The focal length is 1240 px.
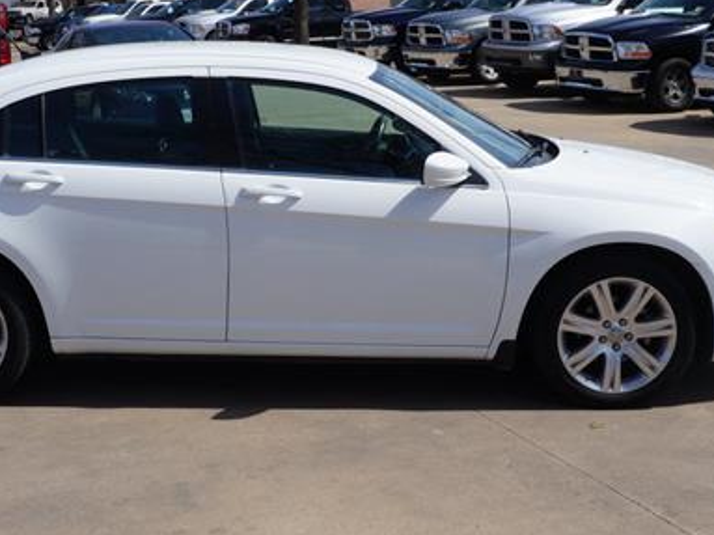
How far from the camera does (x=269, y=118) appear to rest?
17.9 feet

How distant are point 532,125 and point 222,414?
37.7 feet

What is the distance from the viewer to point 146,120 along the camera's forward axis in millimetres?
5429

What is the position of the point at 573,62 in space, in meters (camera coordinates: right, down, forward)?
(3.09, -2.94, 17.94)

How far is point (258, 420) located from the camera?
17.6 feet

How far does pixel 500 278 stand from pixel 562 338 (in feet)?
1.30

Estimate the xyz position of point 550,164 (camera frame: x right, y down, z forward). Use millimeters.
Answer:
(882, -469, 5710)

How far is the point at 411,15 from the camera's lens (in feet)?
78.6

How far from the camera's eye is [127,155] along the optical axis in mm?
5388

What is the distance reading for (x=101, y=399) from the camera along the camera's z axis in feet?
18.5

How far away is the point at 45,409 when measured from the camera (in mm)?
5491

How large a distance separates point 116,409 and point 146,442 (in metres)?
0.47

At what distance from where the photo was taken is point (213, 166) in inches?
211

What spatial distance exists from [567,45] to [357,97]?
13.4 meters

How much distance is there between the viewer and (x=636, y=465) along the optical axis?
194 inches

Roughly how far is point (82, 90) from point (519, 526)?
2.69 meters

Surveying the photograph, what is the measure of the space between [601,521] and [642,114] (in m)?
13.7

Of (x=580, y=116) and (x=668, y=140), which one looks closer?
(x=668, y=140)

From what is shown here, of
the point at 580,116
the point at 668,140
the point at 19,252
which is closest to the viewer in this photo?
the point at 19,252

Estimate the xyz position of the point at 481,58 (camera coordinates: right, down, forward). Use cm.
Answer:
(215, -360, 2146)

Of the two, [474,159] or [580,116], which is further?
[580,116]

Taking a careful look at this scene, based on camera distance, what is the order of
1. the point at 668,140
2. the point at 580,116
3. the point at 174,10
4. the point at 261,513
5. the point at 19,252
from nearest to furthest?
the point at 261,513 < the point at 19,252 < the point at 668,140 < the point at 580,116 < the point at 174,10

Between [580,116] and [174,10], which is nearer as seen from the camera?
[580,116]
